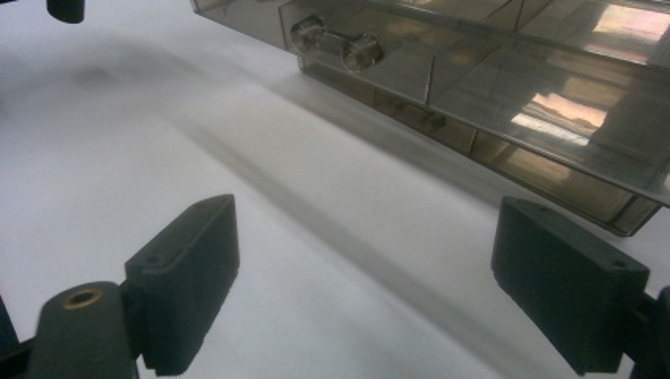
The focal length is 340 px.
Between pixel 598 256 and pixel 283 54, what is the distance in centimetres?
27.6

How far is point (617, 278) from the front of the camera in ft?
0.215

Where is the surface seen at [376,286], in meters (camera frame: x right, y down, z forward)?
(0.019, 0.042, 0.150)

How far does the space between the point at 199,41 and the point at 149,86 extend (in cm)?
7.6

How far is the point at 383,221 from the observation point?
173 millimetres

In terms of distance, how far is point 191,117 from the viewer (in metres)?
0.237

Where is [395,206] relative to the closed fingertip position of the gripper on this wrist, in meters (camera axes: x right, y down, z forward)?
(0.024, 0.000, 0.068)

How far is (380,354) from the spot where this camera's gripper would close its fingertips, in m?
0.059

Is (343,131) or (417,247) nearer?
(417,247)

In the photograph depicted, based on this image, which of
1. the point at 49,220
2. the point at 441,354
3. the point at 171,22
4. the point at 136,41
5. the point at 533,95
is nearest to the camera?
the point at 533,95

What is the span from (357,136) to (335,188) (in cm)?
4.6

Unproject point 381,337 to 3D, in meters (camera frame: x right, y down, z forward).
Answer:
(0.019, 0.058, 0.136)

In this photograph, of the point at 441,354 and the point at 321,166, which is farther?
the point at 321,166

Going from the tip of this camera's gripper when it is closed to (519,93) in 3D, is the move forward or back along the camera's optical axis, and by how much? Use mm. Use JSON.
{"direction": "back", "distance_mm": 19}

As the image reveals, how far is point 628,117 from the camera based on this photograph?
80 mm

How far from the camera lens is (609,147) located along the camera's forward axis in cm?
8.7

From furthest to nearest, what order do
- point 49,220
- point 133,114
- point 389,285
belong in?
point 133,114 > point 49,220 > point 389,285

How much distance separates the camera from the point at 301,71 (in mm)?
273

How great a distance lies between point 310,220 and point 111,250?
9.9cm

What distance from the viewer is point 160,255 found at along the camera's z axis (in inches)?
2.59

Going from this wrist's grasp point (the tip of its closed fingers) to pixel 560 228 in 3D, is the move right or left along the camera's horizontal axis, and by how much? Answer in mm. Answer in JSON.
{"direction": "right", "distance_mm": 45}

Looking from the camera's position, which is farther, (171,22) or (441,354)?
(171,22)

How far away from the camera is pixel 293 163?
0.204 m

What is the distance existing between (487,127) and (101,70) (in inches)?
12.30

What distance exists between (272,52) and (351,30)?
0.199 metres

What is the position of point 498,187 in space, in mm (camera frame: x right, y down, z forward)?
(89, -2, 185)

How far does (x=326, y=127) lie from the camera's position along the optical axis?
22.6 cm
